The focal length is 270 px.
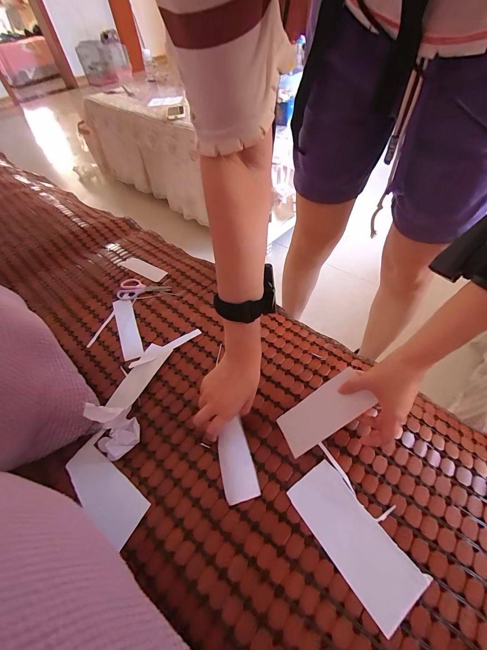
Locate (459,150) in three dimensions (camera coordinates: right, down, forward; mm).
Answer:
(288, -233, 367)

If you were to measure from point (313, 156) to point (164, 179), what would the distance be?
3.964 feet

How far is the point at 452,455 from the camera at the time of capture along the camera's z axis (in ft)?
1.24

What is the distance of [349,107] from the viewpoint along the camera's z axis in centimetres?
39.3

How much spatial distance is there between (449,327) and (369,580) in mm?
280

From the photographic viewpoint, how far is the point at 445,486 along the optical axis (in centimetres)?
35.2

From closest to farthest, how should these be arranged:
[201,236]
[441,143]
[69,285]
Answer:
[441,143], [69,285], [201,236]

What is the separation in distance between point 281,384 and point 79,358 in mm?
372

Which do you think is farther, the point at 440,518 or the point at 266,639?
the point at 440,518

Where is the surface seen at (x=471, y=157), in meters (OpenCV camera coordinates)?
(0.303, -0.222, 0.365)

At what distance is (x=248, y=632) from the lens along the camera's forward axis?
273 mm

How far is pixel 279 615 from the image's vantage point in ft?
0.92

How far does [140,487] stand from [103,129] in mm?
1833

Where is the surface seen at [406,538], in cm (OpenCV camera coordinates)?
(19.0, 24.8, 32.0)

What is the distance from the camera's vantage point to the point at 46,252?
0.73 m

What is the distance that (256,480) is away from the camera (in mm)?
360

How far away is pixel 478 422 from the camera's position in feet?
2.04

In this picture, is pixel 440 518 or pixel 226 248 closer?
pixel 226 248

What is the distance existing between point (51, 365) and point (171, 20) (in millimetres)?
417

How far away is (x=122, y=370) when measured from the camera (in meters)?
0.48

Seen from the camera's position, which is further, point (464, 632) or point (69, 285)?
point (69, 285)

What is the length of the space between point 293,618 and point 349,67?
0.66m

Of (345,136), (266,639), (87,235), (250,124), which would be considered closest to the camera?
(250,124)
